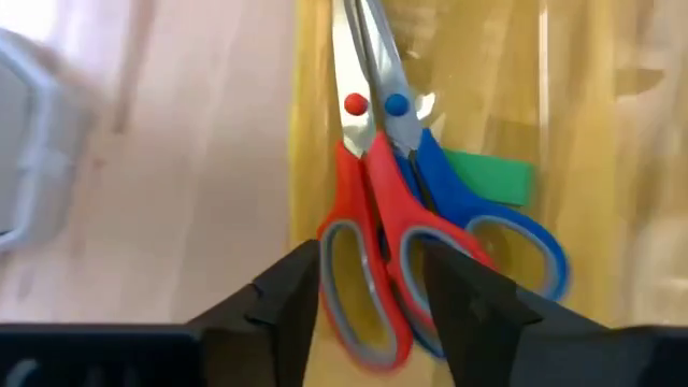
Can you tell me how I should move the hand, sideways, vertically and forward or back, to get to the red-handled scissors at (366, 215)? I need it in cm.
left by 0.3 cm, then up by 0.4 cm, then forward by 2.3 cm
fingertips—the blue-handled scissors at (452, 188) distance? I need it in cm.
approximately 4.4 cm
